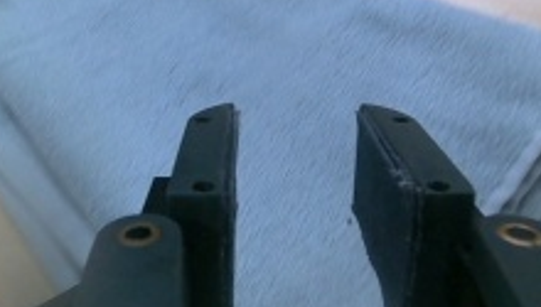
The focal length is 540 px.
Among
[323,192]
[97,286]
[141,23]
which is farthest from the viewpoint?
[141,23]

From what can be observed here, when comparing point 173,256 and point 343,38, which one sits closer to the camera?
point 173,256

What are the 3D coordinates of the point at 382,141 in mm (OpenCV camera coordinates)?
(19, -2, 93)

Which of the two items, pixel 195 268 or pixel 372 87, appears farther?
pixel 372 87

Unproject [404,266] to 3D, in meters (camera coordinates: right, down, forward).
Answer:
(0.019, 0.016, 0.079)

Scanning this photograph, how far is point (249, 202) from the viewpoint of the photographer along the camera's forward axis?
0.650ft

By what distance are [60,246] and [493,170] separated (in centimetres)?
17.1

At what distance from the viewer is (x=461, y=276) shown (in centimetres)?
7.7

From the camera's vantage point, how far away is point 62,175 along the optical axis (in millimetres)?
226

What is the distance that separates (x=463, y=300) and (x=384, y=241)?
0.016m

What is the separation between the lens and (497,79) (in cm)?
20.1

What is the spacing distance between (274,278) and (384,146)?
9.4 centimetres

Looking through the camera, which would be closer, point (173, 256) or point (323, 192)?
point (173, 256)

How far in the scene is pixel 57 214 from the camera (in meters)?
0.228

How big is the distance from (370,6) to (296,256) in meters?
0.124

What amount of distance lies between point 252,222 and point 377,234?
0.334 feet

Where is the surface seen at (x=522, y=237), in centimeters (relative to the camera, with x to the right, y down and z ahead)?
(3.3, 1.1, 7.1)

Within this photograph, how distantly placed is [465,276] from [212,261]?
35 millimetres

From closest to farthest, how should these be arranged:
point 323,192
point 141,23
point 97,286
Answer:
point 97,286, point 323,192, point 141,23

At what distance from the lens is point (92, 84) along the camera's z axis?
0.255m

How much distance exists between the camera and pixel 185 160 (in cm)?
8.7

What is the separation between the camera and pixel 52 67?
0.270m

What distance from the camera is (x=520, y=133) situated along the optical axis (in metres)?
0.187
